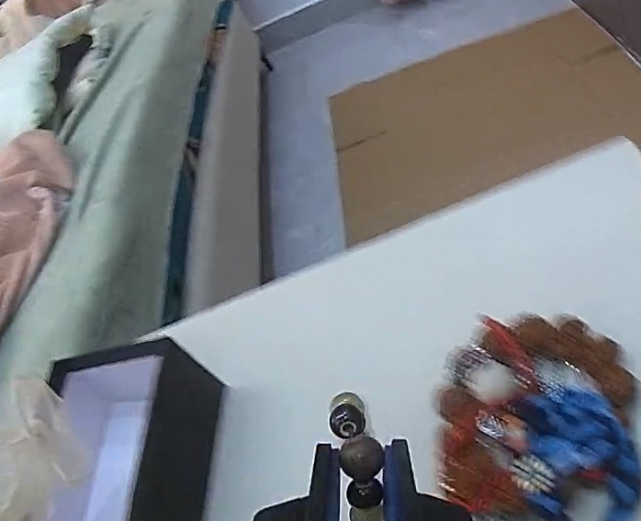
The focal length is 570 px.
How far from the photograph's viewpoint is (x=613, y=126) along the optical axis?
92.1 cm

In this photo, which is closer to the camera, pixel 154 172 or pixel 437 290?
pixel 437 290

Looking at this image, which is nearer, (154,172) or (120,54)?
(154,172)

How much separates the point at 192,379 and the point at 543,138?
88.6cm

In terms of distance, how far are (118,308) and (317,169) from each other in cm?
76.6

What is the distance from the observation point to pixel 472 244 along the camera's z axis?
12.54 inches

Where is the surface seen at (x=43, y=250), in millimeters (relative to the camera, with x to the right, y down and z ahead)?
(-315, -17, 590)

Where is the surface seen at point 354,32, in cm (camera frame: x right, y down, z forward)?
(9.6, -69.1, 161.2)

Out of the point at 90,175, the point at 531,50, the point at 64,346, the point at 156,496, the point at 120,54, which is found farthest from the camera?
the point at 531,50

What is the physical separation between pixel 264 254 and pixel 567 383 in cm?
93.0

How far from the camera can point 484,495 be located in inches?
8.31

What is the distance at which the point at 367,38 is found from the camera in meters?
1.550

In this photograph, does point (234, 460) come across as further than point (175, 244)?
No

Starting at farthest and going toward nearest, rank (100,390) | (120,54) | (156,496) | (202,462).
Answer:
(120,54)
(100,390)
(202,462)
(156,496)

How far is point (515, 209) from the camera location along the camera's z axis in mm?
319

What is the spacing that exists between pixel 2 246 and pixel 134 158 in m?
0.203

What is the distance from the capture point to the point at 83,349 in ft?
1.550

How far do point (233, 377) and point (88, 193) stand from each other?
16.15 inches

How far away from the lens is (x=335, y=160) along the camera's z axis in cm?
122.9

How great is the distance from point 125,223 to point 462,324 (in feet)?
1.458

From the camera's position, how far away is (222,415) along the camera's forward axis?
326 millimetres

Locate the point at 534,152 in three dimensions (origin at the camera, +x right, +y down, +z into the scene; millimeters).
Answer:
(388, -203, 971)

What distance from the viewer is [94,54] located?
0.948 metres
